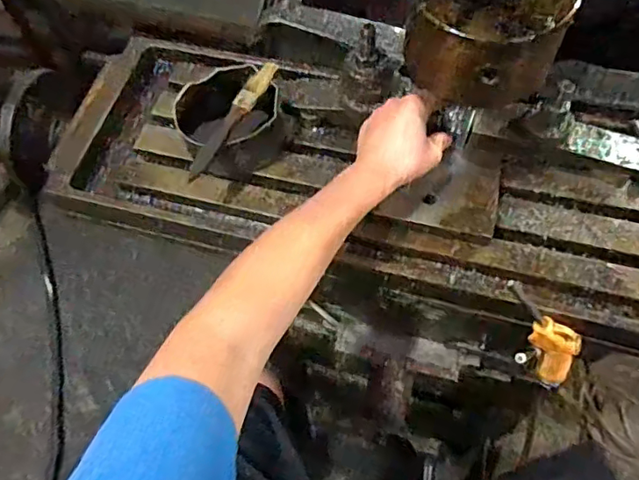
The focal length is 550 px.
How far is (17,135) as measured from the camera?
1.61 meters

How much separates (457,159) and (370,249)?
0.425 feet

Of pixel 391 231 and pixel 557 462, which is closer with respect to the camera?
pixel 391 231

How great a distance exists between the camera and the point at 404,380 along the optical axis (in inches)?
25.89

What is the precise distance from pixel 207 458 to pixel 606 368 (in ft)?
4.08

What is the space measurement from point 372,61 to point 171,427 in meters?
0.38

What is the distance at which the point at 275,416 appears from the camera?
0.66 meters

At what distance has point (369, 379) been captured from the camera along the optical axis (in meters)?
0.68

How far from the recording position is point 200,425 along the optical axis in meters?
0.29

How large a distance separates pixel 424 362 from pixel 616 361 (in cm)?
83.5

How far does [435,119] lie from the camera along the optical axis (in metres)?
0.55

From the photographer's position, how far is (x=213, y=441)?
11.40 inches

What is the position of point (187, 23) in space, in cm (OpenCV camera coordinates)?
(-38.4, -63.0, 156.7)

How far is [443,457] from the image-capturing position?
2.215 feet

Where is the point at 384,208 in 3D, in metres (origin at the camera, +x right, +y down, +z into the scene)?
(0.065, -0.031, 0.542)

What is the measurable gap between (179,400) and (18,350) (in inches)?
56.91

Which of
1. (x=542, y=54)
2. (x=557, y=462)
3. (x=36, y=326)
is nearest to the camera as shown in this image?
(x=542, y=54)

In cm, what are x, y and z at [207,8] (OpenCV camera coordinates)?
(-31.7, -65.5, 152.5)

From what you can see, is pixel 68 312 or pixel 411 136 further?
pixel 68 312

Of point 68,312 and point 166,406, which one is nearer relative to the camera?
point 166,406

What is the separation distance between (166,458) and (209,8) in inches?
58.52

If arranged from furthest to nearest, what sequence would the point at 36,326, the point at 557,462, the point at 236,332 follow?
1. the point at 36,326
2. the point at 557,462
3. the point at 236,332

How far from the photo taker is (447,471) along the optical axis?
666 millimetres
